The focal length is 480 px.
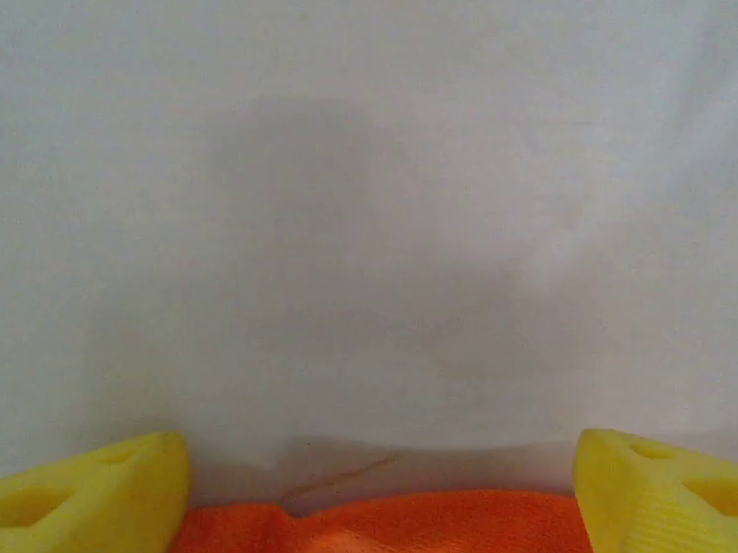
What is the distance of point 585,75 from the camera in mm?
93

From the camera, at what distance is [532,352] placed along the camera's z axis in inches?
4.16

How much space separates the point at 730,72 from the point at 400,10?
0.234ft

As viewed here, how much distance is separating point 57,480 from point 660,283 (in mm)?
123

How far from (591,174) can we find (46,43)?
0.103 m

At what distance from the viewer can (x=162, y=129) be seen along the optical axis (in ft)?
0.272

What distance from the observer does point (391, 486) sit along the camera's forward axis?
0.354 feet

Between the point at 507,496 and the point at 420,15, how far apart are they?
103 millimetres

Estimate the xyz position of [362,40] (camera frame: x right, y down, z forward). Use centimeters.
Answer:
(-0.1, -4.2, 8.5)

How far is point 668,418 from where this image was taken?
0.117 m

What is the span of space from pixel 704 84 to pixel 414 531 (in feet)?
0.368

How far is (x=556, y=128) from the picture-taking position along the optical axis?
3.73 inches

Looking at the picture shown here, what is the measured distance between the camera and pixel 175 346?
0.302 ft

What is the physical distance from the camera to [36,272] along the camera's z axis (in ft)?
0.279

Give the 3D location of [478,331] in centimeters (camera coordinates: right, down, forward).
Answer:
(2.4, 1.2, 10.2)

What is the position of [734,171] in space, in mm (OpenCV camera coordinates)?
(81, -23, 104)

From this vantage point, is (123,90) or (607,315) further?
(607,315)

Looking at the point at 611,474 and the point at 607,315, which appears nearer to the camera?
the point at 611,474

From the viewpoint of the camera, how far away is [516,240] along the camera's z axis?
0.099 meters

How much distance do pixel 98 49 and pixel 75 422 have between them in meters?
0.069
